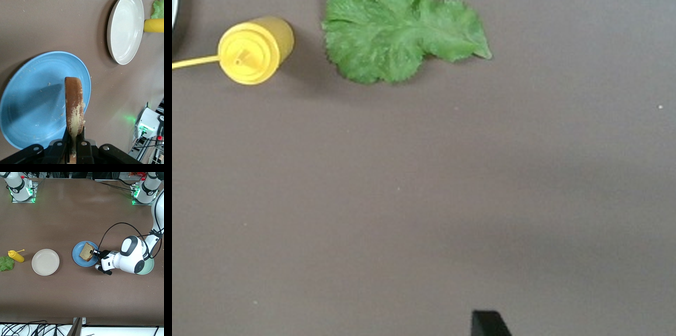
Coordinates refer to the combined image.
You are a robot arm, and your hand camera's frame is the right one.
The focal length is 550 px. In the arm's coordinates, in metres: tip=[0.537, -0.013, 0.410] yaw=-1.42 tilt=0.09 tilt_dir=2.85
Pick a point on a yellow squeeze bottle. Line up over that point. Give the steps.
Yellow squeeze bottle: at (257, 49)
Where the gripper would land: (353, 103)
Offset right in the picture ≈ -0.068 m
Offset up in the picture ≈ 0.066 m
Picture right, in the arm's axes = (cos(yaw), sin(yaw)) = (cos(-1.42), sin(-1.42)) = (0.150, -0.989)
Picture up, in the arm's axes = (-sin(yaw), cos(yaw)) = (0.989, 0.150)
Move = offset right × picture right + offset up × picture up = -0.068 × (0.150, -0.989) + 0.066 × (0.989, 0.150) = (0.055, 0.077) m
New position = tip + move = (0.537, -0.013) + (0.055, 0.077) = (0.592, 0.064) m
Distance to move = √(0.055² + 0.077²) = 0.095 m
Already lined up (within 0.02 m)? 0.095 ≥ 0.02, so no
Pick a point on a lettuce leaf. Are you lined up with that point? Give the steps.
Lettuce leaf: at (397, 27)
Where the gripper would land: (353, 103)
Offset right in the picture ≈ 0.044 m
Offset up in the picture ≈ 0.078 m
Picture right, in the arm's axes = (cos(yaw), sin(yaw)) = (cos(-1.42), sin(-1.42)) = (0.150, -0.989)
Picture up, in the arm's axes = (-sin(yaw), cos(yaw)) = (0.989, 0.150)
Move = offset right × picture right + offset up × picture up = 0.044 × (0.150, -0.989) + 0.078 × (0.989, 0.150) = (0.084, -0.032) m
New position = tip + move = (0.537, -0.013) + (0.084, -0.032) = (0.621, -0.045) m
Distance to move = √(0.084² + (-0.032)²) = 0.090 m
Lined up (within 0.02 m)? 0.090 ≥ 0.02, so no
